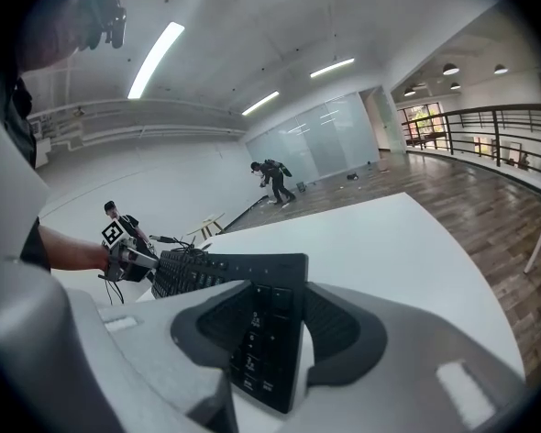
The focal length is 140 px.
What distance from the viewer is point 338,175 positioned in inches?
148.53

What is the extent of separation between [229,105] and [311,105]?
8.056ft

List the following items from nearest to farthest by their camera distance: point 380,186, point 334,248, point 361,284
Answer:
1. point 361,284
2. point 334,248
3. point 380,186

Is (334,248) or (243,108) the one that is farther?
(243,108)

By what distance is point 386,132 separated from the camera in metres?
3.39

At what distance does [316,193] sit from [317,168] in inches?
61.58

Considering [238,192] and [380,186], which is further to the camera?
[238,192]

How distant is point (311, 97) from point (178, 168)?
4.16 metres

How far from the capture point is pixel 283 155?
446.6 cm

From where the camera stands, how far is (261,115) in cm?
407.7

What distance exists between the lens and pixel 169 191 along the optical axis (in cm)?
251.3

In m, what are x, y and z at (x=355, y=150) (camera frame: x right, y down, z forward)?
(2.550, -2.011, 3.563)

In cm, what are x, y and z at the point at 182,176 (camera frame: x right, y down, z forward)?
(-199.3, -89.3, 280.0)

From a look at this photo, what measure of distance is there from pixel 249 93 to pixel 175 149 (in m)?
2.69

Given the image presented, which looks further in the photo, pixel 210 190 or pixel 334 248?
pixel 210 190

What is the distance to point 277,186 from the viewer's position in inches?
134.75

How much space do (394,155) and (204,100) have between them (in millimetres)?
5663

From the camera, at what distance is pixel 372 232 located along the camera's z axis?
9.03 inches

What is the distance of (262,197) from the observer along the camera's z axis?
5.15 metres

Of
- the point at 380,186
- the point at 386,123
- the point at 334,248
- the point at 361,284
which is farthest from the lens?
the point at 386,123

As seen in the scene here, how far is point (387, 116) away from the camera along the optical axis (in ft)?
9.59

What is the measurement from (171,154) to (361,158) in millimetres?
5120

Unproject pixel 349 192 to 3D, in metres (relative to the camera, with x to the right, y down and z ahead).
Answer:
(1.467, -0.456, 2.328)
